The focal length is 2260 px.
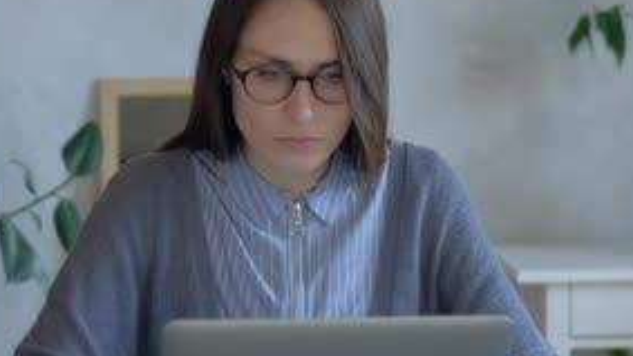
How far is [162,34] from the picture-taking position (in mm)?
4462

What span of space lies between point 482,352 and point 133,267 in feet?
2.39

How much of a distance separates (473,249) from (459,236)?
24 mm

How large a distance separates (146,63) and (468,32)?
654mm

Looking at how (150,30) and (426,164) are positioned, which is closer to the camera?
(426,164)

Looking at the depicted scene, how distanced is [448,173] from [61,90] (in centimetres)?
168

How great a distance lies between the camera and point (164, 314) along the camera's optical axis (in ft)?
9.24

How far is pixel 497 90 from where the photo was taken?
4596 mm

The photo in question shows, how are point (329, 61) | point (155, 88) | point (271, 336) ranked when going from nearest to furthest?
1. point (271, 336)
2. point (329, 61)
3. point (155, 88)

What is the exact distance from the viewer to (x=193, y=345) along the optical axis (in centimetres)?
213

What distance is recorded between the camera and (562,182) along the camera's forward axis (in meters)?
4.65

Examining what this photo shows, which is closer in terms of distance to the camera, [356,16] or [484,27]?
[356,16]

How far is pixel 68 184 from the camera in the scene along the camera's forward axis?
4.43m

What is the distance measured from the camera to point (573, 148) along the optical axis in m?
4.64

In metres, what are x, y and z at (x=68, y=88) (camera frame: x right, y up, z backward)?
(-0.49, 0.18, -4.44)

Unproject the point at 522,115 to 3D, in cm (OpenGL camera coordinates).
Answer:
(42, 13, -461)

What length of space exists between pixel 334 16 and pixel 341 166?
25cm

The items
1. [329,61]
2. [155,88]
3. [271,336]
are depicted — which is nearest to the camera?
[271,336]

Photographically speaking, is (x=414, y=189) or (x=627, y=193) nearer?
(x=414, y=189)

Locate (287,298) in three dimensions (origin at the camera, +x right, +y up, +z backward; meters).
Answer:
(-0.04, -0.15, -2.84)

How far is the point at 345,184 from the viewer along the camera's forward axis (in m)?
2.89

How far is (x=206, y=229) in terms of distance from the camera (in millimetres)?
2841

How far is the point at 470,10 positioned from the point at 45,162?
2.97 ft
